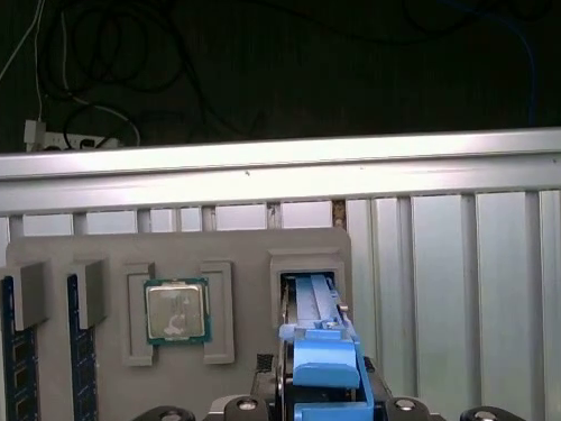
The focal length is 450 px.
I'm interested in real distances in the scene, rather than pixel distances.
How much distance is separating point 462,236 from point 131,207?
8.06 inches

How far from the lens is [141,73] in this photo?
110.8 centimetres

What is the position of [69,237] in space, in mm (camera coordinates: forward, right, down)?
(271, -128, 16)

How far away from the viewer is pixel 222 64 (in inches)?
43.39

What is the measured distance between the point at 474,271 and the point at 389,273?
0.172 feet

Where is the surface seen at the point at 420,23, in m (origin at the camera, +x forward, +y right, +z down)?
(1.093, 0.351, -0.471)

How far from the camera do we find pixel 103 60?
1109 mm

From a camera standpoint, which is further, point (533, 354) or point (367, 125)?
point (367, 125)

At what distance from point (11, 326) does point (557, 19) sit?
4.311 feet

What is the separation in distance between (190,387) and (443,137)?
21.5 cm

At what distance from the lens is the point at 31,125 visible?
1.078 m

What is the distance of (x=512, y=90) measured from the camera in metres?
1.100

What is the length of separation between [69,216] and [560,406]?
0.329 meters

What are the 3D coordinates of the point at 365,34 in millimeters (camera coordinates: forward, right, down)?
(1095, 212, -442)

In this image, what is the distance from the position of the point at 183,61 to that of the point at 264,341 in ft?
3.217

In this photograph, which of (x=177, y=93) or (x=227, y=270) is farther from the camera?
(x=177, y=93)

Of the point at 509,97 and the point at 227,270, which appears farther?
the point at 509,97

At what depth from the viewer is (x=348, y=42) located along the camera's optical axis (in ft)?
3.598

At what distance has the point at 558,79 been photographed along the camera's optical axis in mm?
1096

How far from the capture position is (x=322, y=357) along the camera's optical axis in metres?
0.122

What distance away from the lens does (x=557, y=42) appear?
1090 millimetres
